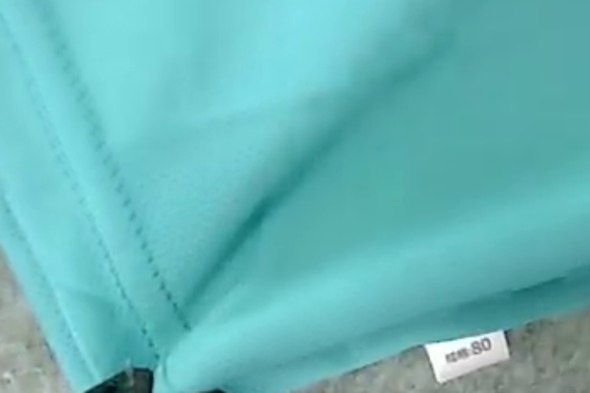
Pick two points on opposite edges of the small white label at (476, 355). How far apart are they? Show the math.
Real span ≈ 1.4 cm
Opposite edges: (430, 364), (508, 349)
Apparent span = √((508 - 430)² + (364 - 349)²) = 79 px
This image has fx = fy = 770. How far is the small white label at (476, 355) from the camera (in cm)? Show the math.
Depth = focal length · real span / apparent span = 770 · 1.4 / 79 = 13.6 cm
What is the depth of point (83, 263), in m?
0.131
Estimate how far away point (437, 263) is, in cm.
12.1
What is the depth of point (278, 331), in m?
0.124
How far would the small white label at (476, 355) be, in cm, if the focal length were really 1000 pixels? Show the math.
Depth = focal length · real span / apparent span = 1000 · 1.4 / 79 = 17.7 cm
